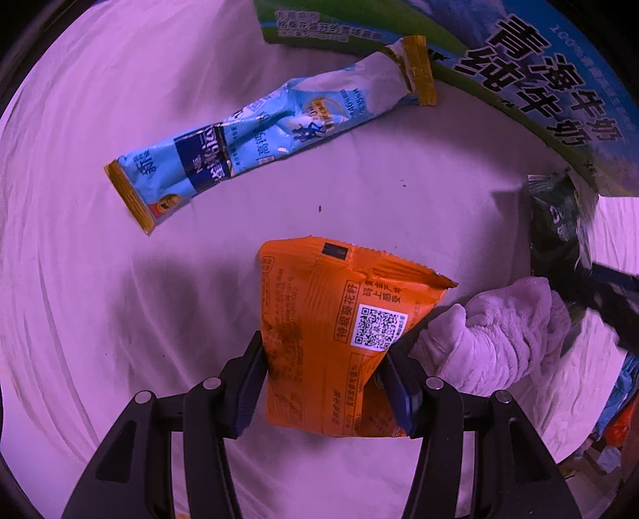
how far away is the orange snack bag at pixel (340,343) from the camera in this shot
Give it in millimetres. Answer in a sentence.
I'd estimate 88 mm.

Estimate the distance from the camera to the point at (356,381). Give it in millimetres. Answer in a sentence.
The depth is 89 mm.

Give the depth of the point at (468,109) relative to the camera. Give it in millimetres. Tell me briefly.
125 mm, roughly.

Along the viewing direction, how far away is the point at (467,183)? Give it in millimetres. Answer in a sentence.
I'd estimate 129 mm.

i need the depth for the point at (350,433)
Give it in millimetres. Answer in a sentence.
It's 94 mm away.

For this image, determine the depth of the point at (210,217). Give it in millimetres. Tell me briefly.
128 mm or so.

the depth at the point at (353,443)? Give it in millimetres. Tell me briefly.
About 124 mm.

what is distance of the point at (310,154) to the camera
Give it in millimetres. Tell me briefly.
129 mm.

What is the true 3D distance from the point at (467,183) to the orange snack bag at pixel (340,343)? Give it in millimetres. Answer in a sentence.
That's roughly 125 mm.

